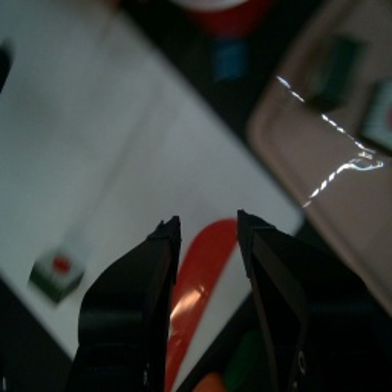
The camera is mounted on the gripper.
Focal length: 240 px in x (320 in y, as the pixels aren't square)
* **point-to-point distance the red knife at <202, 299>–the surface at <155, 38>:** 20.5 cm
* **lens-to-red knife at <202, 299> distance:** 25.5 cm
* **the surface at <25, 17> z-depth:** 25.7 cm
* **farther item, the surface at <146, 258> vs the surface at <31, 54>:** The surface at <31, 54>
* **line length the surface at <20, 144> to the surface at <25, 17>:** 10.3 cm
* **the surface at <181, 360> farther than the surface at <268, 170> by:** 3.9 cm
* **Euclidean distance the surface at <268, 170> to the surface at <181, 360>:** 18.3 cm
